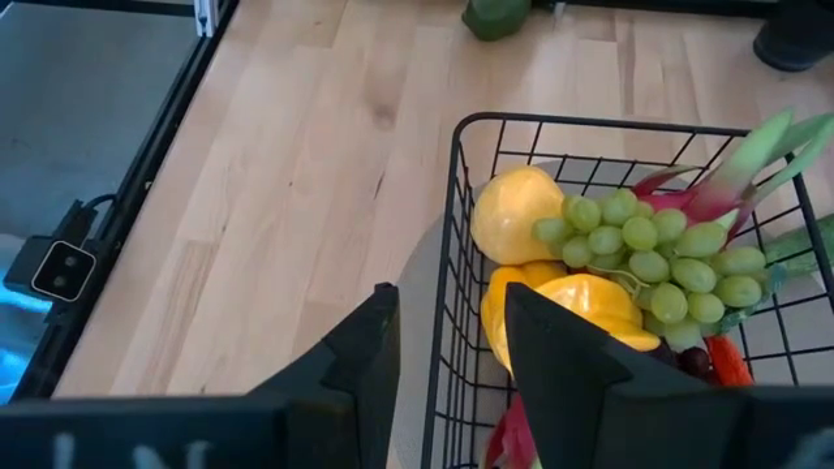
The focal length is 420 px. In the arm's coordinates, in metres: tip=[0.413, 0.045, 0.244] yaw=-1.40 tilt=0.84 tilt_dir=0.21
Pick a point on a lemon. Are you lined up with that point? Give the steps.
Lemon: at (514, 214)
Where the gripper would land if it went straight down: (443, 398)
Gap right in the image ≈ 0.052 m
Gap up in the image ≈ 0.114 m
Image right, in the arm's axes = (cos(yaw), sin(yaw)) = (cos(-1.40), sin(-1.40)) = (0.170, -0.985)
Image up, in the arm's axes = (-sin(yaw), cos(yaw)) = (0.985, 0.170)
Move = gap right × image right + gap up × image up = 0.052 × (0.170, -0.985) + 0.114 × (0.985, 0.170) = (0.121, -0.032) m
Target = tip + move = (0.413, 0.045) + (0.121, -0.032) = (0.534, 0.013) m
Distance to move = √(0.121² + (-0.032)²) = 0.125 m
Lined up (within 0.02 m)? 0.125 ≥ 0.02, so no
